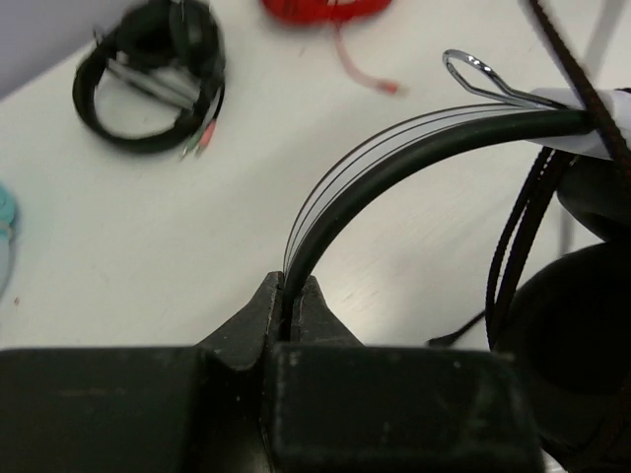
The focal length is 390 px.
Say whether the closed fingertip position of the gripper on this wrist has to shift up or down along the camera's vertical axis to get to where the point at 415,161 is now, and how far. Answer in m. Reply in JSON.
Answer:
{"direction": "up", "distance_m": 0.037}

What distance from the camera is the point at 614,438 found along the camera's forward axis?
0.436 ft

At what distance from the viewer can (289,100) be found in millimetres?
506

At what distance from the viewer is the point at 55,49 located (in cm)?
50.9

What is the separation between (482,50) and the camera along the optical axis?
1.701ft

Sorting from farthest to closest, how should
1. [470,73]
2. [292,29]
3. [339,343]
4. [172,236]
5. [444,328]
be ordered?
[292,29], [470,73], [172,236], [444,328], [339,343]

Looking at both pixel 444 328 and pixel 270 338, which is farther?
pixel 444 328

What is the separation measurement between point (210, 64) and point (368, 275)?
1.008 ft

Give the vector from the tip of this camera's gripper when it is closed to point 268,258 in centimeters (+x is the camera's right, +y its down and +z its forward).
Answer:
(-3.7, 0.3, 26.4)

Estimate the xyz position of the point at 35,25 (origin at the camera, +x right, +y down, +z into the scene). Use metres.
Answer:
(-0.338, -0.267, 0.476)

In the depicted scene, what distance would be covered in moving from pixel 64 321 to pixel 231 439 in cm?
42.8

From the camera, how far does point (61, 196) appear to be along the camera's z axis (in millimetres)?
467

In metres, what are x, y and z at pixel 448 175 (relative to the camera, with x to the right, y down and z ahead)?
(0.160, -0.073, 0.440)

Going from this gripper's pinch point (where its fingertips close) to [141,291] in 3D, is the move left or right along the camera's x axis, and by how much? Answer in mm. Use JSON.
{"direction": "left", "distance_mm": 171}

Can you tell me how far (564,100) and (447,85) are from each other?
1.436 ft

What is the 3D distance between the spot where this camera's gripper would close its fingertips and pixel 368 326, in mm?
245

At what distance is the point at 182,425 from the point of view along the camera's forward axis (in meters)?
0.034

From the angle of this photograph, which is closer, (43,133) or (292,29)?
(43,133)

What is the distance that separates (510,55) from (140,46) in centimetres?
47.2

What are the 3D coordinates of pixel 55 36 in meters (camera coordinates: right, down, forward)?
(-0.329, -0.265, 0.498)

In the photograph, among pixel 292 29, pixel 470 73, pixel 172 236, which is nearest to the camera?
pixel 172 236

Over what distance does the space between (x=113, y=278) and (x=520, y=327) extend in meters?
0.392

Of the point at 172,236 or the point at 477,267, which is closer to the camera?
the point at 477,267

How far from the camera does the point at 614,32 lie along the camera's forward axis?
1.693 feet

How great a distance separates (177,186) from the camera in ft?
1.513

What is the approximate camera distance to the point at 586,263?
156mm
